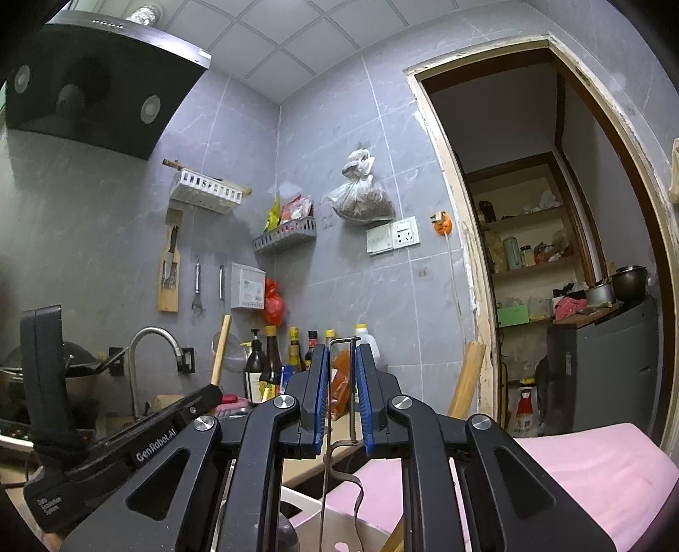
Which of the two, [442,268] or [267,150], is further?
[267,150]

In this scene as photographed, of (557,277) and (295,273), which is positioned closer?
(295,273)

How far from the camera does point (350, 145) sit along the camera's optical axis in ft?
3.035

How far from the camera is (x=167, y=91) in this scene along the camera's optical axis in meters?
0.429

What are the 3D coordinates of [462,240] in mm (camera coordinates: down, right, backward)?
(-120, 345, -654)

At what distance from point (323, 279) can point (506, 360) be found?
1492 mm

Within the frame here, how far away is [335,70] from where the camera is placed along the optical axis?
41.67 inches

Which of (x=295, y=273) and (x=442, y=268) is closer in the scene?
(x=442, y=268)

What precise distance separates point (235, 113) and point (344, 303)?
106.1 cm

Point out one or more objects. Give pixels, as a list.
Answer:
- metal peeler [350,382]

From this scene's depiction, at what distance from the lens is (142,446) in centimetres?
7.5

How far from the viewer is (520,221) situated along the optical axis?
1.574 meters

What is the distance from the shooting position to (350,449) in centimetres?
43.5

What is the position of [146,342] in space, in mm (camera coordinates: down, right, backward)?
(176, -568, -611)

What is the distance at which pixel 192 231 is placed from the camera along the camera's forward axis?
806 mm

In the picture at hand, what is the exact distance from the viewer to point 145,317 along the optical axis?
62.5 cm

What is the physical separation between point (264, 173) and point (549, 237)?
197.5 cm

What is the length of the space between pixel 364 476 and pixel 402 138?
949mm
